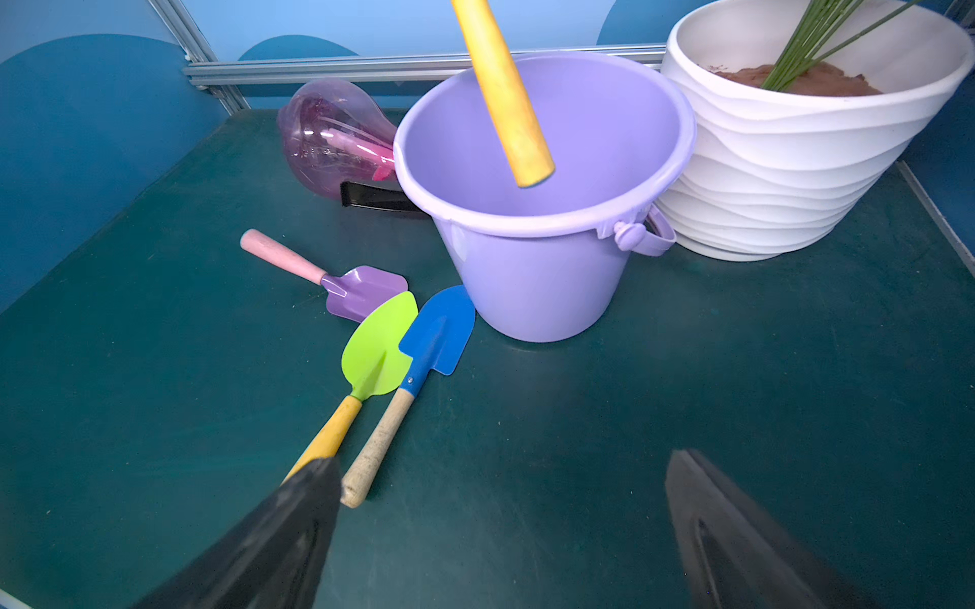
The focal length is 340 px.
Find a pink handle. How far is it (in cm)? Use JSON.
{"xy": [259, 244], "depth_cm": 40.2}
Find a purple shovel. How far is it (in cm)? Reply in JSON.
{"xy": [367, 286], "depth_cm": 41.5}
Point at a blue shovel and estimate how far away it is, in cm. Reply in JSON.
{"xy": [434, 341], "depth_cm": 36.0}
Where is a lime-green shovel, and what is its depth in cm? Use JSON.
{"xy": [374, 362], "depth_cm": 35.5}
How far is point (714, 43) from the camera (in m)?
0.359
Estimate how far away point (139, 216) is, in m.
0.587
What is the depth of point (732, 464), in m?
0.268
